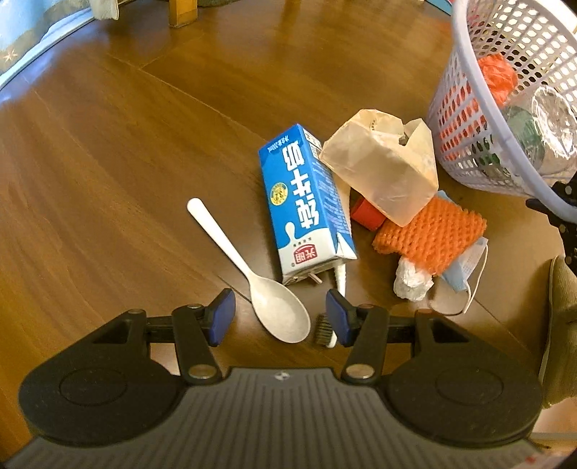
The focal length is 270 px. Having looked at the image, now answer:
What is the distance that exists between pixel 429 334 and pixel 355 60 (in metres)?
0.457

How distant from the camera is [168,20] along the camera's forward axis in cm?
36.3

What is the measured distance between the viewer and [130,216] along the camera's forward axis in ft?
0.723

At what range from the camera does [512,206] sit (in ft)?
1.077

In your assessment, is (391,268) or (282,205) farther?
(391,268)

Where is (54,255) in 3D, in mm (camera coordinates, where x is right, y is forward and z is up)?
(-221, 188, -23)

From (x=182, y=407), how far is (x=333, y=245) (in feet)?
0.493

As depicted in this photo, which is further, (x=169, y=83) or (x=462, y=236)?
(x=169, y=83)

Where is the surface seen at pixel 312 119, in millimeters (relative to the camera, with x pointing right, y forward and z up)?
(34, 302, 135)

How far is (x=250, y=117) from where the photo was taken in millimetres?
287

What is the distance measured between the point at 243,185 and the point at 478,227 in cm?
22.6

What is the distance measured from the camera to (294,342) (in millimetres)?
202

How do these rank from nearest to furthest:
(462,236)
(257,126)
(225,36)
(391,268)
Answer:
(462,236) → (391,268) → (257,126) → (225,36)

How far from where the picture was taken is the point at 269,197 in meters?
0.224

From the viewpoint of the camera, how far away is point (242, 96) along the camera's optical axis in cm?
30.0

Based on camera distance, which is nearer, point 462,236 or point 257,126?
point 462,236

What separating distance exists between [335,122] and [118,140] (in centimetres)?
25.8

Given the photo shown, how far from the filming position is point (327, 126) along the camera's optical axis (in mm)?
302

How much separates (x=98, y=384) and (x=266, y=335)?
0.171m

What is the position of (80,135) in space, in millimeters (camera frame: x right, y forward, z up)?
(-248, 242, 117)

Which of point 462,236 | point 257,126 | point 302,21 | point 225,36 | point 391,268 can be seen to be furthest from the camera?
point 302,21

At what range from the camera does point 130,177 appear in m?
0.235

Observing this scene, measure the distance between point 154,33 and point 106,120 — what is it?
23.4cm
